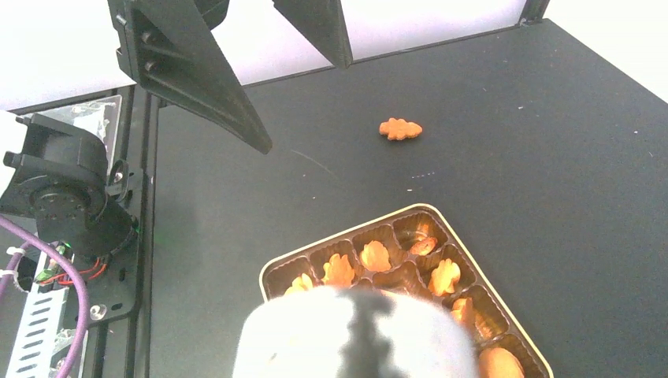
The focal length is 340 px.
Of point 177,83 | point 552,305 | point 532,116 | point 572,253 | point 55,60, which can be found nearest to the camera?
point 177,83

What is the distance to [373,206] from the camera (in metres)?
0.40

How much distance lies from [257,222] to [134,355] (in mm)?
176

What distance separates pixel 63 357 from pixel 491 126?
0.56m

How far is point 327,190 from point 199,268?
170 mm

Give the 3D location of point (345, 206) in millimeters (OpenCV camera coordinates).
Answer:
(18, 20, 405)

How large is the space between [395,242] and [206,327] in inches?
7.94

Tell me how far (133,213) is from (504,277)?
42.2 centimetres

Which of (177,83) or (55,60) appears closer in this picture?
(177,83)

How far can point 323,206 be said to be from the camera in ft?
1.34

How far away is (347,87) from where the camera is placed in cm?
53.8

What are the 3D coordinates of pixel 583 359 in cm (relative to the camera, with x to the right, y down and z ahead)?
(22.0, 14.8, 29.4)

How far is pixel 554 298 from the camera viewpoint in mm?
325

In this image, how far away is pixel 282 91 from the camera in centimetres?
54.4

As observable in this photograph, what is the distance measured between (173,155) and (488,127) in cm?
43.8

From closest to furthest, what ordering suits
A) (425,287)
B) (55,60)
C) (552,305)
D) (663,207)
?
(425,287) → (552,305) → (663,207) → (55,60)

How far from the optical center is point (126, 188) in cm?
42.8

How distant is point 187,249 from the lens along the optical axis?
0.39 metres

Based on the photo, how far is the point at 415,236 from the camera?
0.35 meters

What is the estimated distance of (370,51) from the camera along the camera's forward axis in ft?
2.12

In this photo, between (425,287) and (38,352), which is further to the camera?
(38,352)

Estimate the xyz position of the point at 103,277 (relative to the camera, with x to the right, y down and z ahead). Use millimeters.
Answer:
(-241, 93, 359)

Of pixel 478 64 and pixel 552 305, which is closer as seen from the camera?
pixel 552 305
